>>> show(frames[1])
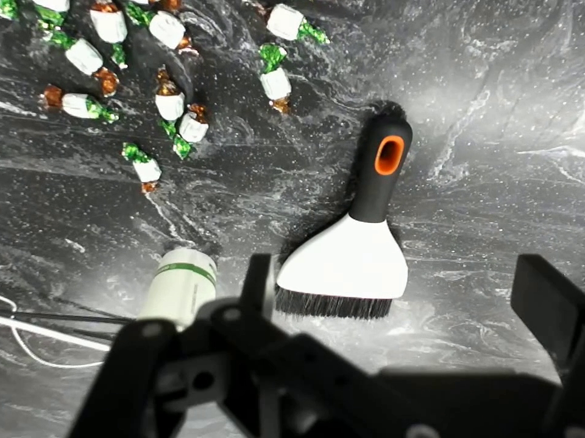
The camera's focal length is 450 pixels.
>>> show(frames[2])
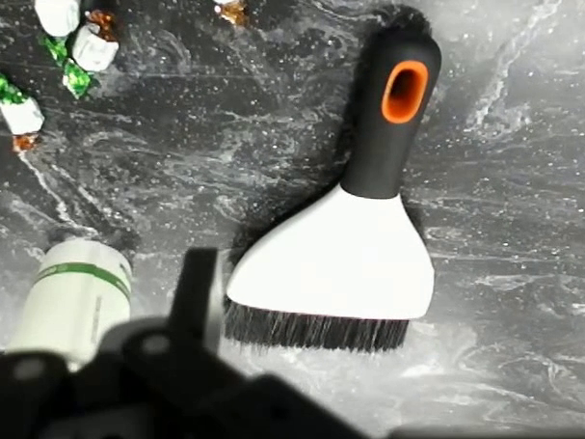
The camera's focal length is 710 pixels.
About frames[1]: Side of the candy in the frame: left.
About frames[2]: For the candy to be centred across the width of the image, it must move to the right.
